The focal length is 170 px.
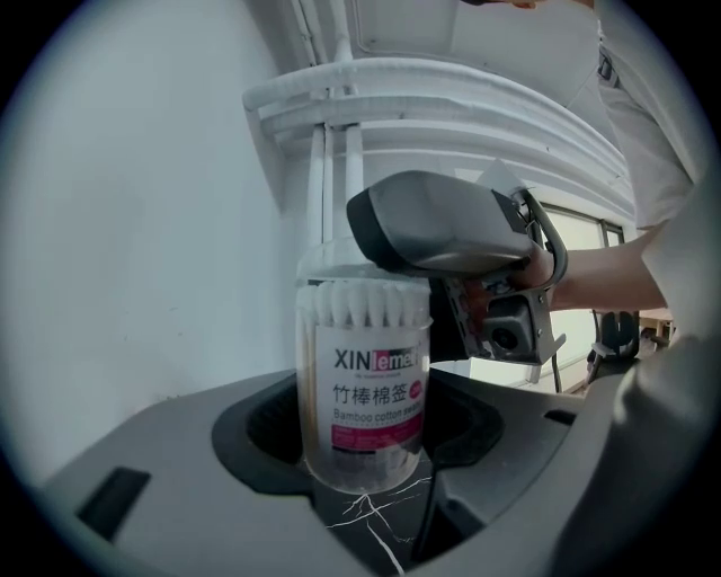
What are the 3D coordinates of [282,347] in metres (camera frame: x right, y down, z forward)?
(-0.487, 0.386, 0.985)

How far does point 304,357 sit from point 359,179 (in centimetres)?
95.0

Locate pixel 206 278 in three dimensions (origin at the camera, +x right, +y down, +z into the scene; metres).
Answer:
(-0.560, -0.027, 0.502)

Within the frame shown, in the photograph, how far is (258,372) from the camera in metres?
0.737

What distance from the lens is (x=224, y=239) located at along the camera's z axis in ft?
1.936

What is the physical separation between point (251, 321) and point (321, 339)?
869mm

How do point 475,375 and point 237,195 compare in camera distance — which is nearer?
point 237,195

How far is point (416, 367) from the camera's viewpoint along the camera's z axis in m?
0.060

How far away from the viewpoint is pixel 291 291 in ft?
3.352

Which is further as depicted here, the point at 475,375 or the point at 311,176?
the point at 475,375

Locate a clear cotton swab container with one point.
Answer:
(363, 384)

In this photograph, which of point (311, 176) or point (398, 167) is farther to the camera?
point (398, 167)

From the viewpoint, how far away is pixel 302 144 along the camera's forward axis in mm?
976

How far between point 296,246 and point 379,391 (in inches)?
43.37

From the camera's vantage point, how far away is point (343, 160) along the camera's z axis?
957mm

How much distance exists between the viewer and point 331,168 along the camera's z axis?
0.812 meters

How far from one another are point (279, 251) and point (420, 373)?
114.0 cm

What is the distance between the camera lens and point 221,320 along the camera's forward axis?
0.560m
